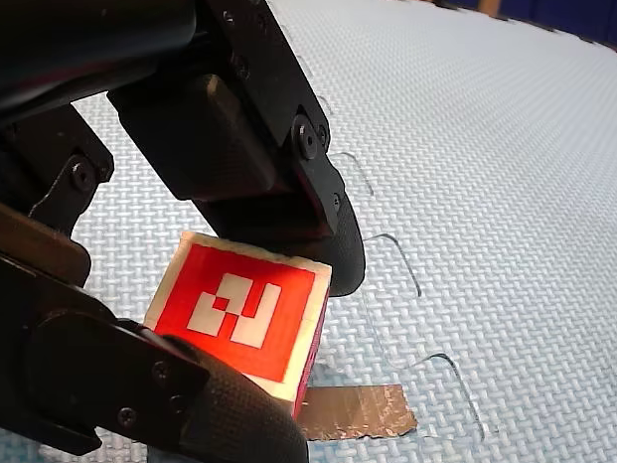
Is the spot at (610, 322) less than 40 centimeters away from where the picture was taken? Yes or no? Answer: yes
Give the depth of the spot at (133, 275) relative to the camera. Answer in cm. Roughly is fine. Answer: 19 centimeters
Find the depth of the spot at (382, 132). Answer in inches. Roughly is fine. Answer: 12 inches
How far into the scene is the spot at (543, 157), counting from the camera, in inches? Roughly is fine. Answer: 12 inches
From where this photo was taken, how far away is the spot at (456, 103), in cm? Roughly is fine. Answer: 35 centimeters
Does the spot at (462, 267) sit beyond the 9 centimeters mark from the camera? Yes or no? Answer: yes
